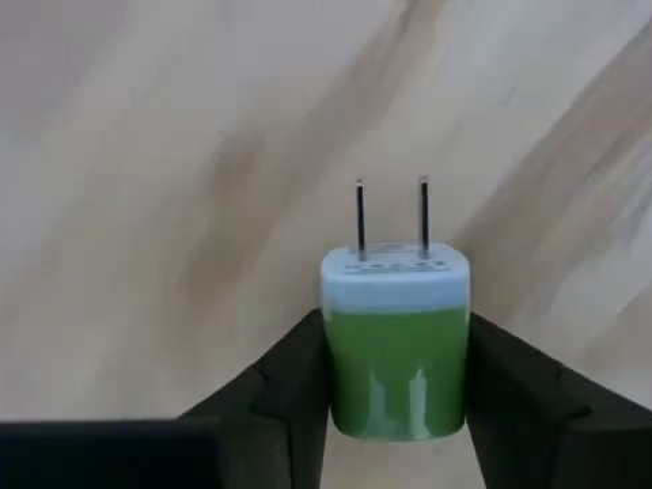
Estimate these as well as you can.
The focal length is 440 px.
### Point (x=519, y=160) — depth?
approximately 0.105 m

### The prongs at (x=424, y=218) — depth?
approximately 0.104 m

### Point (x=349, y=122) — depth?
approximately 0.106 m

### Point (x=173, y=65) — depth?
approximately 0.106 m

